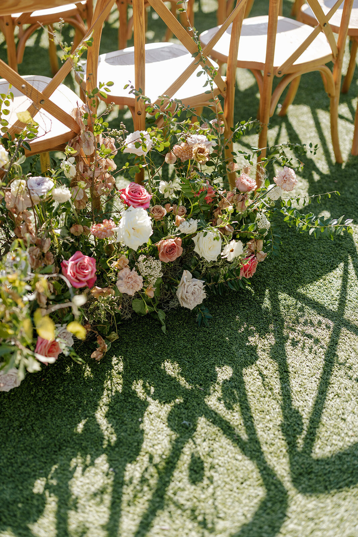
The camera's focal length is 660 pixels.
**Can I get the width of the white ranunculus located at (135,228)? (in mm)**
roughly 91 mm

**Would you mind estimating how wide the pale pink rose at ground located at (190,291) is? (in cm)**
Just about 6.7 cm.

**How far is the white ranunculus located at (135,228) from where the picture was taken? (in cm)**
I'd say 142.7 cm.

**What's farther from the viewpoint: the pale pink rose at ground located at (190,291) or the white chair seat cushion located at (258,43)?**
Farther: the white chair seat cushion

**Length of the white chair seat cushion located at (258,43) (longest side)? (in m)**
Probably 0.397 m.

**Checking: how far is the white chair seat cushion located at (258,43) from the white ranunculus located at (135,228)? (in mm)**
Approximately 925 mm.

